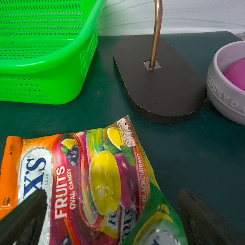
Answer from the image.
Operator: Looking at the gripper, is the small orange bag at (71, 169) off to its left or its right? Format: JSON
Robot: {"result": "left"}
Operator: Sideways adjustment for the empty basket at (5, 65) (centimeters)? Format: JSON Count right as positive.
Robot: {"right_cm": -12.7}
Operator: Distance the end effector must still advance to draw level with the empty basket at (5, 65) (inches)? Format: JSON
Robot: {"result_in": 4.4}
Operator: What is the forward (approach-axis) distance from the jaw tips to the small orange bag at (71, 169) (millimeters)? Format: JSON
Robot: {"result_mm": 47}
